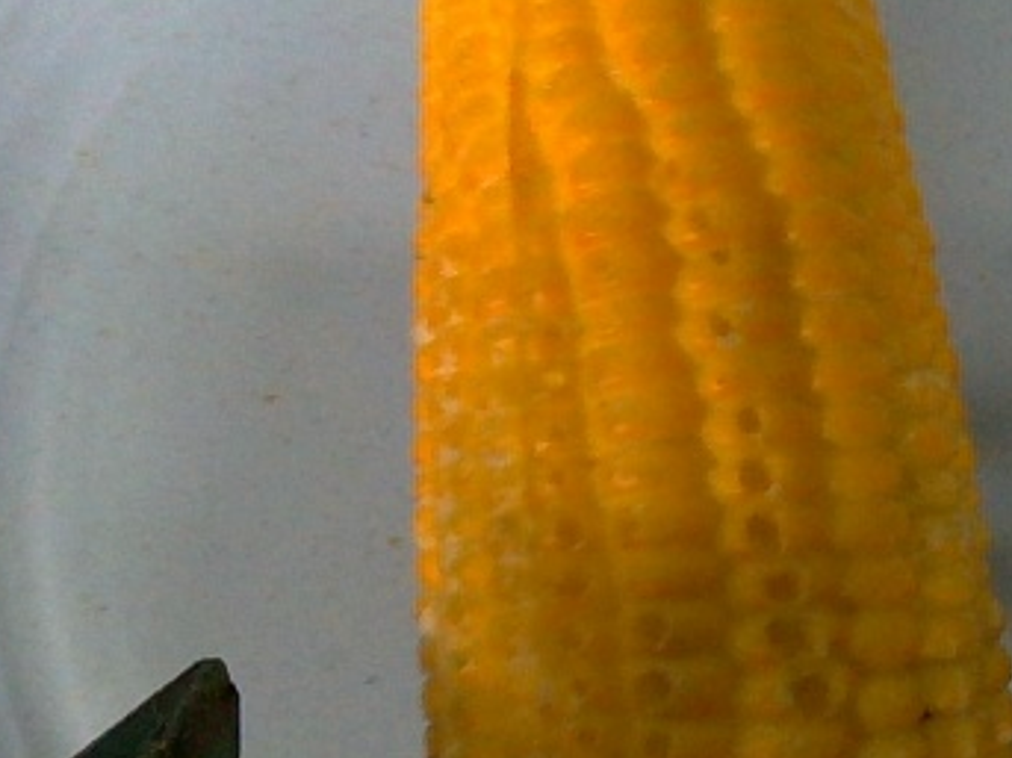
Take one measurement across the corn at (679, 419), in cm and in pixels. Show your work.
Physical size ≈ 4.2 cm
Endpoints: (415, 436), (963, 402)
Apparent size = √((963 − 415)² + (436 − 402)²) = 549 px
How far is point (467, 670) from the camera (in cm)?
8.4
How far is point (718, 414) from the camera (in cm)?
8.0
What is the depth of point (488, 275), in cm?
8.7
